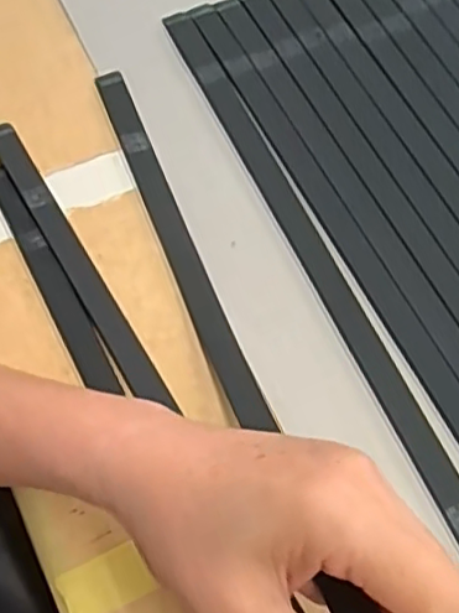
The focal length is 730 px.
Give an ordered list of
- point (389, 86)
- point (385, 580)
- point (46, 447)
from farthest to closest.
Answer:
point (389, 86)
point (46, 447)
point (385, 580)

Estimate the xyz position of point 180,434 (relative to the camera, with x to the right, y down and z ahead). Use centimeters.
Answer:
(-1.8, 4.6, 25.9)

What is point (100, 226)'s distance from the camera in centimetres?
38.8

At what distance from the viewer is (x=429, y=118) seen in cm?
43.5

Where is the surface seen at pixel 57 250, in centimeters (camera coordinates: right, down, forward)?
(-8.9, -2.8, 37.9)

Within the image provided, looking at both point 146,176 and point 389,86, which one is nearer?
point 146,176

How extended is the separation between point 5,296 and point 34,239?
0.111 ft

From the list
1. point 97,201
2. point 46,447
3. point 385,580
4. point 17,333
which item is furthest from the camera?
point 97,201

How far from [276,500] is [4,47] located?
1.161ft

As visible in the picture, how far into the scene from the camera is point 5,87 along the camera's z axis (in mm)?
440

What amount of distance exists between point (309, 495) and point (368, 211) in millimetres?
222

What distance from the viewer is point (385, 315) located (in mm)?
376

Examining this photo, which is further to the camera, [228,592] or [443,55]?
[443,55]

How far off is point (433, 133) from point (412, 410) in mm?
172

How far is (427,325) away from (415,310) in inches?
0.40

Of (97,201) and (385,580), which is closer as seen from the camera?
(385,580)

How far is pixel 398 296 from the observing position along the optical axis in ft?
1.249

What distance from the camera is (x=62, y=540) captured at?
31.9cm

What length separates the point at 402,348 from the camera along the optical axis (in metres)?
0.368

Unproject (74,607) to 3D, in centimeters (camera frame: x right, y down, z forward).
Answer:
(-6.8, 13.1, 30.8)

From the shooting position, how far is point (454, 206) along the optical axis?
416mm

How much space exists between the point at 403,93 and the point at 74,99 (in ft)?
0.633

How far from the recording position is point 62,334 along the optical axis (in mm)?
359
